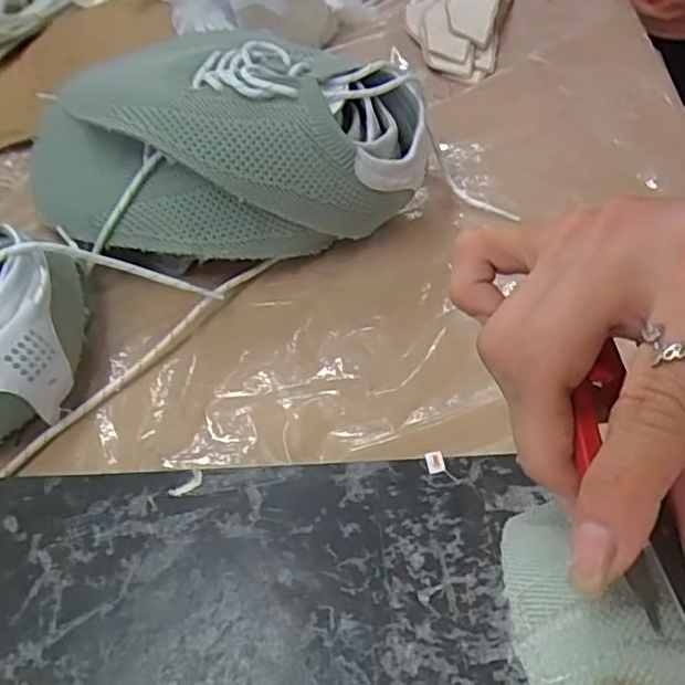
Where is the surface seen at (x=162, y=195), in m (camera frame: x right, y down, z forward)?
(-0.108, -0.089, 0.394)

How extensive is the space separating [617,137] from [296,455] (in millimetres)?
341

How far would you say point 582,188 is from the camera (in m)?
0.442

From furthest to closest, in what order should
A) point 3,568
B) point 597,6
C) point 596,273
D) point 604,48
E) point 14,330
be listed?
point 597,6, point 604,48, point 14,330, point 3,568, point 596,273

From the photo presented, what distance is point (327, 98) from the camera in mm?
386

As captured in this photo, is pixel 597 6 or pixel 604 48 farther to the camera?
pixel 597 6

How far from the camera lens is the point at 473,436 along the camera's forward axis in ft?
1.047

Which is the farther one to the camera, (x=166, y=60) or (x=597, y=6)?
(x=597, y=6)

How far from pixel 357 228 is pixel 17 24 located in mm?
542

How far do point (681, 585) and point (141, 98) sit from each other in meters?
0.362

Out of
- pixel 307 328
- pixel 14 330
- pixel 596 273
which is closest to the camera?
pixel 596 273

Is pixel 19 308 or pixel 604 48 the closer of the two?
pixel 19 308

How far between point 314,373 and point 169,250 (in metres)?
0.122

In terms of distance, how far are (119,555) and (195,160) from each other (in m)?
0.213

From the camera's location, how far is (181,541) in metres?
0.274

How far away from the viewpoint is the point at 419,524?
0.270 meters

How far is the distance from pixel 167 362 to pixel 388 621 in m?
0.198

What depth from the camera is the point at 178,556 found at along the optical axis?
270 millimetres

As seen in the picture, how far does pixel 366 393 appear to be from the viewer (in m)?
0.341

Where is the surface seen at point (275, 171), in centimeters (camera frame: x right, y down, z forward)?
(-3.8, -9.7, 37.2)

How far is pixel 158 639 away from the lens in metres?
0.248

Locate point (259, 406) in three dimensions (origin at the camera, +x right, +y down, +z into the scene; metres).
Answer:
(-0.044, 0.034, 0.346)

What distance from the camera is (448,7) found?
0.654 meters
